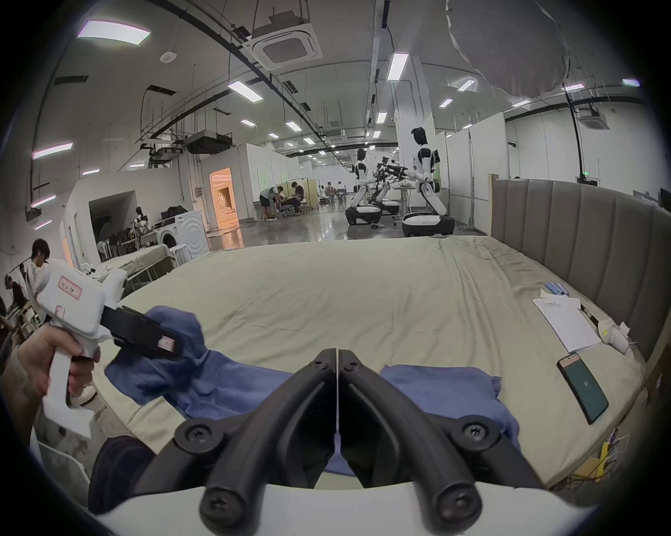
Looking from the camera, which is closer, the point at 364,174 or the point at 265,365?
the point at 265,365

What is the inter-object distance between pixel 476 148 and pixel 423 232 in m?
1.807

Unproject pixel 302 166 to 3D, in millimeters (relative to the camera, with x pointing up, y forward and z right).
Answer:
(4228, 7483, -1374)

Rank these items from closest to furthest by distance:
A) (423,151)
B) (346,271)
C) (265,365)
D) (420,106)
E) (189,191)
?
(265,365) → (346,271) → (423,151) → (420,106) → (189,191)

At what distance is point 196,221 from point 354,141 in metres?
7.357

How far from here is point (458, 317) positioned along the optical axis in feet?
1.274

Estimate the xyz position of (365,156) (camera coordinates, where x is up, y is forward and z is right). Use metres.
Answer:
(2.340, 3.729, 0.637)

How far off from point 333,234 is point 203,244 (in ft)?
7.526

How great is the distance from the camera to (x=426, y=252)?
0.817 metres

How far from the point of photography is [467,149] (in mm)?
2512

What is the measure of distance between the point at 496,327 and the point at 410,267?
1.256 ft

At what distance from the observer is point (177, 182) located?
5716mm

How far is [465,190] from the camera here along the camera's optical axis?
9.626ft

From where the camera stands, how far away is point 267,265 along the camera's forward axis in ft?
2.872

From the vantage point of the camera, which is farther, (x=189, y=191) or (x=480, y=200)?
(x=189, y=191)

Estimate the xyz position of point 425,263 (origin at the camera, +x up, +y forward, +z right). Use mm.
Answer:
(17, 695, 336)

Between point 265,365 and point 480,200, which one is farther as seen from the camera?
point 480,200

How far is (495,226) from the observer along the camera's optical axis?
2.884 feet

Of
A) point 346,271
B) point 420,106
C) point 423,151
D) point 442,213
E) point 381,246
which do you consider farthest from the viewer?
point 420,106

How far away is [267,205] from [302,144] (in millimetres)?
3150

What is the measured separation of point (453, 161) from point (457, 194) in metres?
0.714

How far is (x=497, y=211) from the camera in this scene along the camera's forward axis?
83.8 centimetres

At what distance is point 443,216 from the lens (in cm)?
236.0
